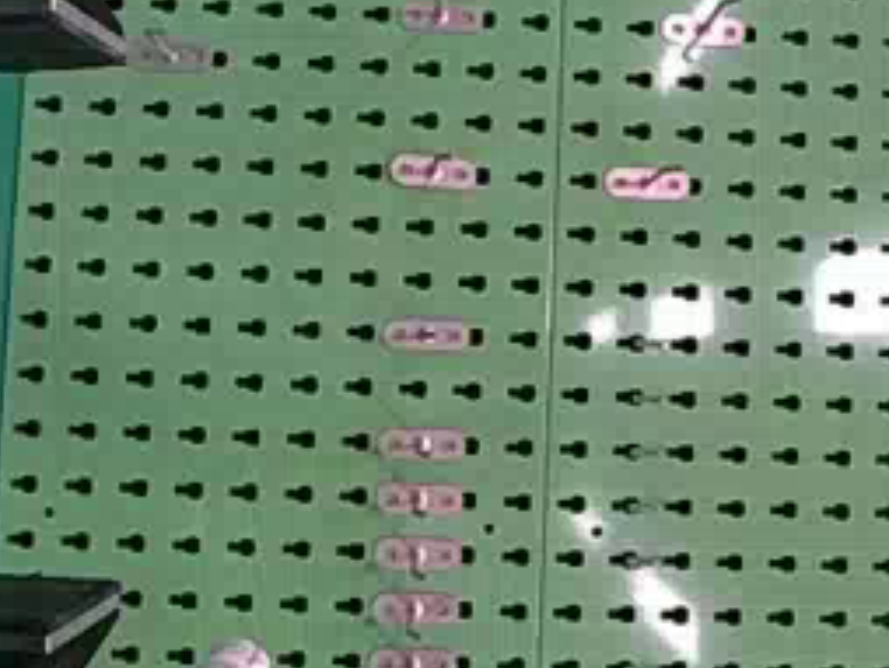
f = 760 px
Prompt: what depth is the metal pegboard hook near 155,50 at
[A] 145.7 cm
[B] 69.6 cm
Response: [B]

